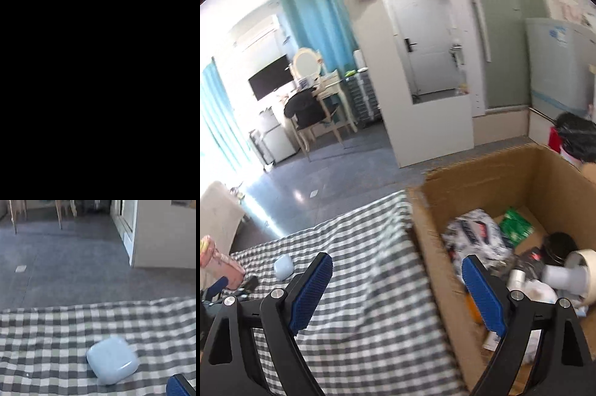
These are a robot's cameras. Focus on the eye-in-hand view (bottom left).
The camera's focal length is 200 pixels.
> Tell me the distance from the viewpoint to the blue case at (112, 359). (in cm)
The depth is 20.4 centimetres.
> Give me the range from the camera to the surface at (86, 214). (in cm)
Maybe 217.7 centimetres.
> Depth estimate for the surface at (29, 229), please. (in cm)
Maybe 186.8 centimetres.
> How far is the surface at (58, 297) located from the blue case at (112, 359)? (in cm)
About 92.5 centimetres, straight-line.
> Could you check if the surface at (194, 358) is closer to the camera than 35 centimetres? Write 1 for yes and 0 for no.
1
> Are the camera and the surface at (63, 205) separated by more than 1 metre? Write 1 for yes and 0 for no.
1
